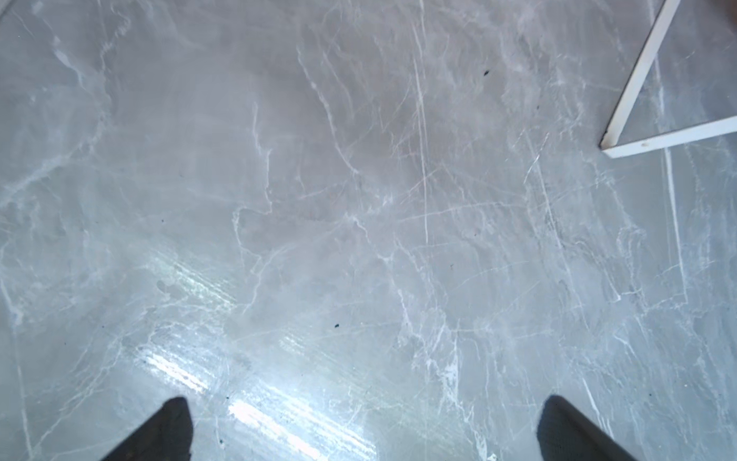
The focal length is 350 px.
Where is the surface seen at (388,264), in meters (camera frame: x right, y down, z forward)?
(0.013, 0.021, 0.243)

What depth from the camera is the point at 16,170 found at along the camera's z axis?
0.639 ft

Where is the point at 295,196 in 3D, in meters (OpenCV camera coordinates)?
(-0.047, -0.021, 0.228)

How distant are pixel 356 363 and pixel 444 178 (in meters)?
0.133

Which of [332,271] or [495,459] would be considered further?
[495,459]

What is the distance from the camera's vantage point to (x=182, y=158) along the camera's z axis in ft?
0.696

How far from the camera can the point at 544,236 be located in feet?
0.881

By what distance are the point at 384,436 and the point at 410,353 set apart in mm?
55

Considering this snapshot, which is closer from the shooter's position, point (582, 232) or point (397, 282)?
point (397, 282)

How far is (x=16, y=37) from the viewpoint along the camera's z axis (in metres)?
0.192

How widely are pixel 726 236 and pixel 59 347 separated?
501mm

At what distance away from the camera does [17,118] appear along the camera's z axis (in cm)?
19.4

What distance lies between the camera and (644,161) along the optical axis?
0.939 ft

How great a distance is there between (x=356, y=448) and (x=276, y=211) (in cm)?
15.8

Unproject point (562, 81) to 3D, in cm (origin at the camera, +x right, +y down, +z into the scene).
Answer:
(14.8, -10.6, 26.6)

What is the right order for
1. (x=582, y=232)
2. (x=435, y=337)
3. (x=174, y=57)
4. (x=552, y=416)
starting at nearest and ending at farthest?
(x=552, y=416) → (x=174, y=57) → (x=435, y=337) → (x=582, y=232)

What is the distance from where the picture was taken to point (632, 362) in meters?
0.291

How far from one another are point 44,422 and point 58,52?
196mm

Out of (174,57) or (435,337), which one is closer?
(174,57)

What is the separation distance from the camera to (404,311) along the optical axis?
0.247 meters

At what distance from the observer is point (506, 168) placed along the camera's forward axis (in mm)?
259

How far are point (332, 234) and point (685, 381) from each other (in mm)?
322

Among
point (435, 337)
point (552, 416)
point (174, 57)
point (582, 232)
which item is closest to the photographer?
point (552, 416)
